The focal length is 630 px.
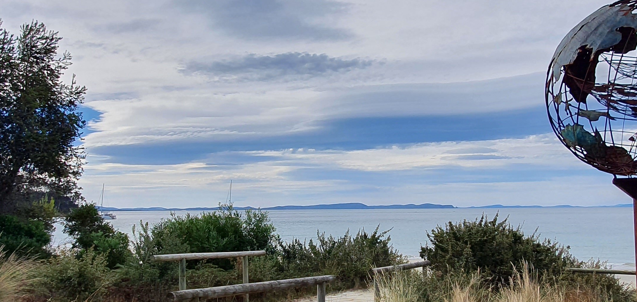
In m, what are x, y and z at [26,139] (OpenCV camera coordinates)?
(-6.34, -0.22, 13.72)

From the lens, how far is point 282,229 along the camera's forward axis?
68.6 metres

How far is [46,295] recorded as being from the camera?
9019 millimetres

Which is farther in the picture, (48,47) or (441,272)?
(48,47)

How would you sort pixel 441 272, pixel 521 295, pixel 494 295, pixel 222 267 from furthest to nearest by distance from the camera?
1. pixel 222 267
2. pixel 441 272
3. pixel 494 295
4. pixel 521 295

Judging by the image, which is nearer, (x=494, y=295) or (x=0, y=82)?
(x=494, y=295)

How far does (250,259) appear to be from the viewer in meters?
12.7

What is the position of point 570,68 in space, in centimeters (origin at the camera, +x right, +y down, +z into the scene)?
(275, -89, 682)

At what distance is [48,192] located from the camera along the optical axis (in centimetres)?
1489

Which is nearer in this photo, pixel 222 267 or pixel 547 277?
pixel 547 277

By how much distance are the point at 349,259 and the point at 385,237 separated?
2.29 metres

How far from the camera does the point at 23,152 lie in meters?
13.9

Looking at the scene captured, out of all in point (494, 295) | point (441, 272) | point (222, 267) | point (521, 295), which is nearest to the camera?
point (521, 295)

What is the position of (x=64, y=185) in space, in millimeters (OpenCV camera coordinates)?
(-6081, 847, 15061)

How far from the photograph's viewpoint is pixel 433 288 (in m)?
7.75

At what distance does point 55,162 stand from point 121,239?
3295 millimetres

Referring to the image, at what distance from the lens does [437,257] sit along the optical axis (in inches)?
401

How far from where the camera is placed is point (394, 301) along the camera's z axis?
687cm

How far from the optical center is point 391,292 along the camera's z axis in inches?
277

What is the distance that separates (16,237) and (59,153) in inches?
83.8

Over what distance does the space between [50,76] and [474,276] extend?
11320mm

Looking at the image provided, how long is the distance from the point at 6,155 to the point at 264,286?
31.8 feet

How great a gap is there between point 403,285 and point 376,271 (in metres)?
0.76
